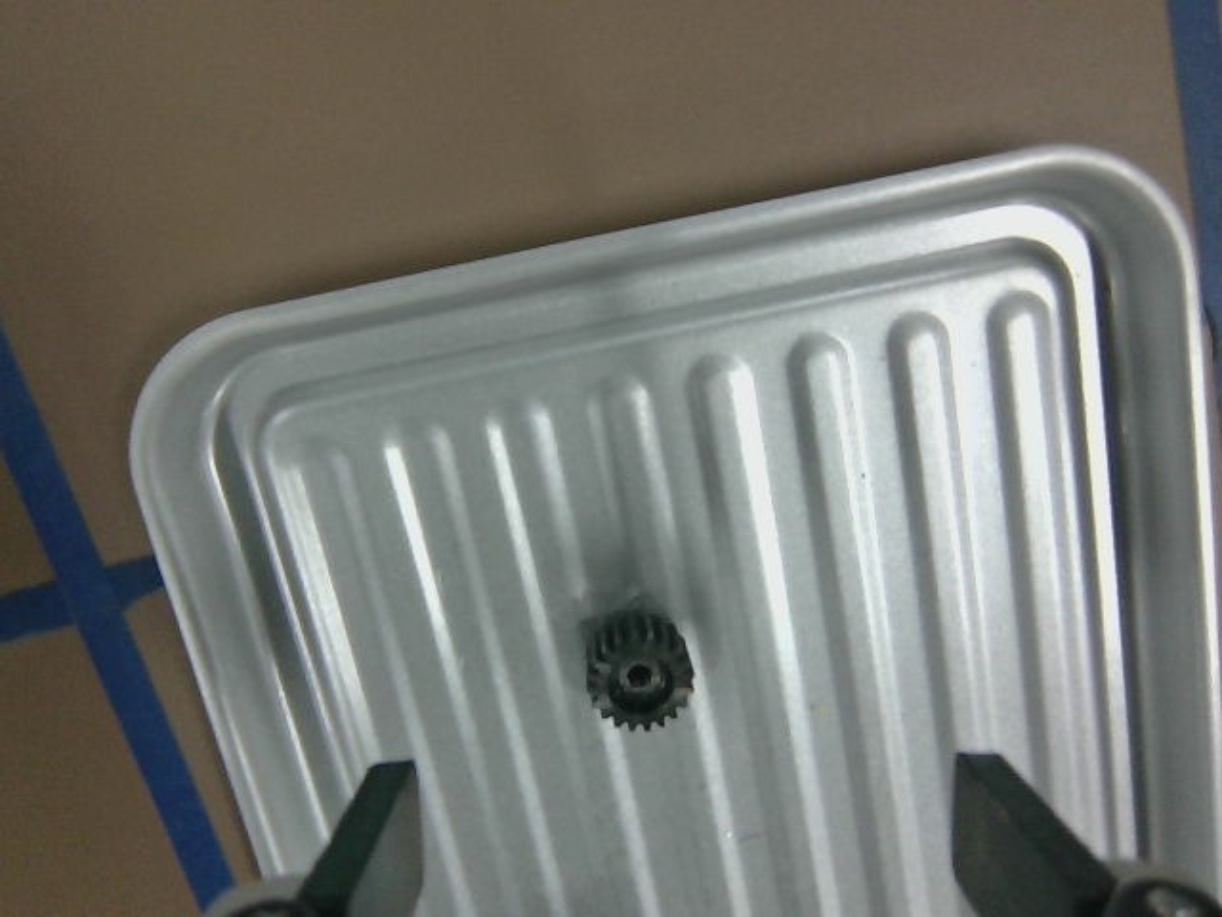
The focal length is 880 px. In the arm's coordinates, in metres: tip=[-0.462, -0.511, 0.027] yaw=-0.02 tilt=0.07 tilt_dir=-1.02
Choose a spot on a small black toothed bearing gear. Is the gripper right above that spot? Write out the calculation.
Small black toothed bearing gear: pixel (638, 663)
Spot straight below the gripper: (666, 712)
Offset right in the image ≈ -0.007 m
Offset up in the image ≈ 0.016 m
Image right, in the arm's axes = (cos(yaw), sin(yaw)) = (cos(-0.02), sin(-0.02)) = (1.000, -0.020)
Image up, in the arm's axes = (-sin(yaw), cos(yaw)) = (0.020, 1.000)
Move = offset right · image right + offset up · image up = -0.007 · (1.000, -0.020) + 0.016 · (0.020, 1.000) = (-0.007, 0.016) m
Target = tip + move = (-0.462, -0.511) + (-0.007, 0.016) = (-0.469, -0.495) m
Length of the move = √((-0.007)² + 0.016²) = 0.017 m
Lined up (within 0.02 m)? 0.017 < 0.02, so yes
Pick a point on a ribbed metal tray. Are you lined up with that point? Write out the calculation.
Ribbed metal tray: pixel (881, 425)
Spot straight below the gripper: (666, 712)
Offset right in the image ≈ 0.043 m
Offset up in the image ≈ 0.062 m
Image right, in the arm's axes = (cos(yaw), sin(yaw)) = (cos(-0.02), sin(-0.02)) = (1.000, -0.020)
Image up, in the arm's axes = (-sin(yaw), cos(yaw)) = (0.020, 1.000)
Move = offset right · image right + offset up · image up = 0.043 · (1.000, -0.020) + 0.062 · (0.020, 1.000) = (0.044, 0.061) m
Target = tip + move = (-0.462, -0.511) + (0.044, 0.061) = (-0.418, -0.450) m
Length of the move = √(0.044² + 0.061²) = 0.075 m
Lined up (within 0.02 m)? 0.075 ≥ 0.02, so no
